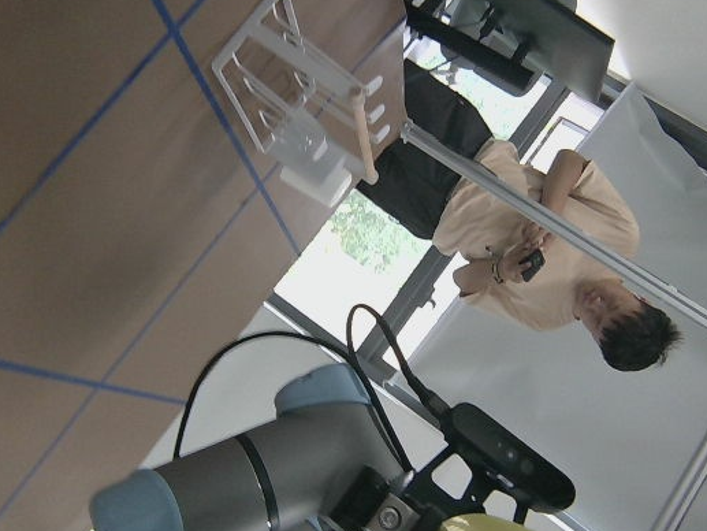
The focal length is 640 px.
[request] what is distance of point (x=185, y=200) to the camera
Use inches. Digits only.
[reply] 34.8
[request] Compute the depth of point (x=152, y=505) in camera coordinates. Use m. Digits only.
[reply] 0.405
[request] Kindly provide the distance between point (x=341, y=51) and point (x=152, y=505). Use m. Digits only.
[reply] 0.795
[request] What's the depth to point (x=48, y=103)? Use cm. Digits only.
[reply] 58.6
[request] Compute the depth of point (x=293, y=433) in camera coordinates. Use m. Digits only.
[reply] 0.465
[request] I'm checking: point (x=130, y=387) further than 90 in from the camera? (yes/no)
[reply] no
